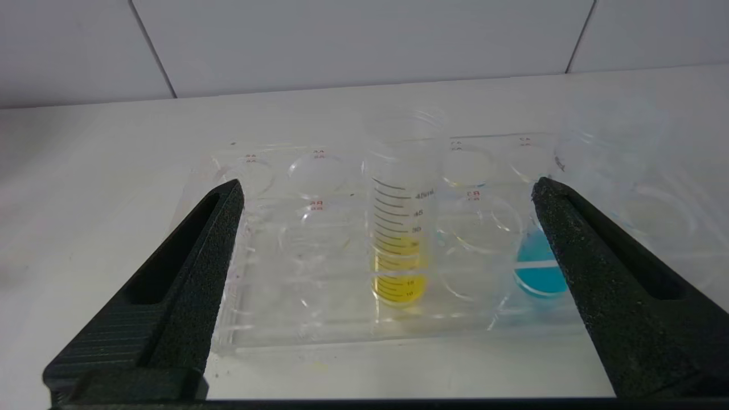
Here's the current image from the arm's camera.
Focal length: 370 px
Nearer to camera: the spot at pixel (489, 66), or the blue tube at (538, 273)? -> blue tube at (538, 273)
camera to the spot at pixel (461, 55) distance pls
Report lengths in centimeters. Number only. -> 35.4
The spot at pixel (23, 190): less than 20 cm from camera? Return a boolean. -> False
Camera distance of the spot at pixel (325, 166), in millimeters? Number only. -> 298
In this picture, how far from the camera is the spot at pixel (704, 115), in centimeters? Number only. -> 32.2
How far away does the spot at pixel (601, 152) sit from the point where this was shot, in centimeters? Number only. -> 29.7
